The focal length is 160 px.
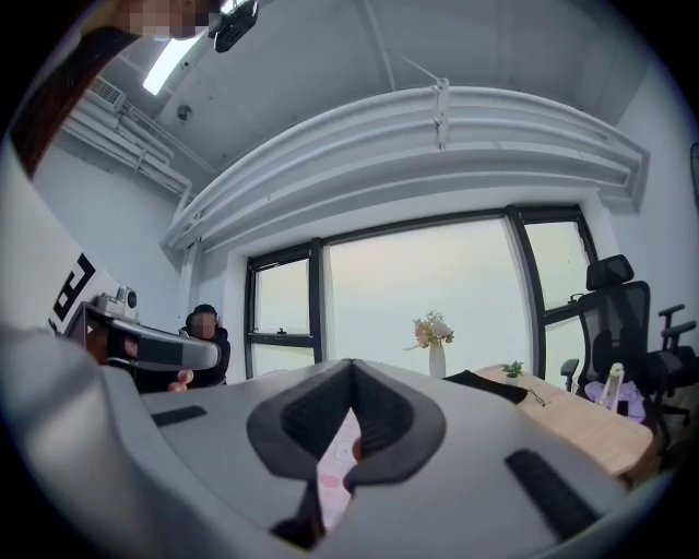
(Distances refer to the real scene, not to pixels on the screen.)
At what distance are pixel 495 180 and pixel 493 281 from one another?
0.708m

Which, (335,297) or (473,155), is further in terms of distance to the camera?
(335,297)

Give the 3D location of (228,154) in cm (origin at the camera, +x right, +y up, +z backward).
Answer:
(-174.3, 176.7, -165.4)

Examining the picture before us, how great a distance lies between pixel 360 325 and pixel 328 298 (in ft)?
1.192

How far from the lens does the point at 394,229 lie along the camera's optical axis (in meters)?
1.289

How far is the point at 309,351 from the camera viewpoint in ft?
4.486

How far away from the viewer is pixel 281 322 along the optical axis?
1.555 metres

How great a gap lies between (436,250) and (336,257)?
2.758ft

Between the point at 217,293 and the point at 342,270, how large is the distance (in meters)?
1.389

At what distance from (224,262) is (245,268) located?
0.242m

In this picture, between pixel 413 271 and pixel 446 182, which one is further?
pixel 413 271

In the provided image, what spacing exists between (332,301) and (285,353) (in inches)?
27.67

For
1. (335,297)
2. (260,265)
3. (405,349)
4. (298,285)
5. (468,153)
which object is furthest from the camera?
(260,265)

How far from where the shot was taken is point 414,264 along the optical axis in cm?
123.3

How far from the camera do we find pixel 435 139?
72.6 cm

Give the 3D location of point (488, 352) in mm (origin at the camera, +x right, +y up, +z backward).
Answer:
(969, -515, -928)

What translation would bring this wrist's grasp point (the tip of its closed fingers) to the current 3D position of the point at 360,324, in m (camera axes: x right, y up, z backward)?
(0.071, -0.305, -1.189)

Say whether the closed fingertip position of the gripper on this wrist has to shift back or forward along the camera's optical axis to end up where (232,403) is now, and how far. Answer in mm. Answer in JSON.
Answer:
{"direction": "back", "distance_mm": 58}

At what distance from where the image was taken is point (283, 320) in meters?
1.549

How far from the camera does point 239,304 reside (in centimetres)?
159.2

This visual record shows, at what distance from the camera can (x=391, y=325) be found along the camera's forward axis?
3.975 ft

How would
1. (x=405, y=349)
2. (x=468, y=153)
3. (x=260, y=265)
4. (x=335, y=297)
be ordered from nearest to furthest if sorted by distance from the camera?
(x=405, y=349) → (x=468, y=153) → (x=335, y=297) → (x=260, y=265)

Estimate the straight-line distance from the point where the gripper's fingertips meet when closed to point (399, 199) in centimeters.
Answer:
111.1

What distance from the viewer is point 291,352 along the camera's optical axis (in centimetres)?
143.4

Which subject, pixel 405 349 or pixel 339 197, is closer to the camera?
pixel 405 349

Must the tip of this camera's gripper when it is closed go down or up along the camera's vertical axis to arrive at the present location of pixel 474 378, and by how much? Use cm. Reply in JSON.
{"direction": "down", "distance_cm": 37.9}

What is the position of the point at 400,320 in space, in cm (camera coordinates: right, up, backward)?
(35.5, -30.3, -119.6)
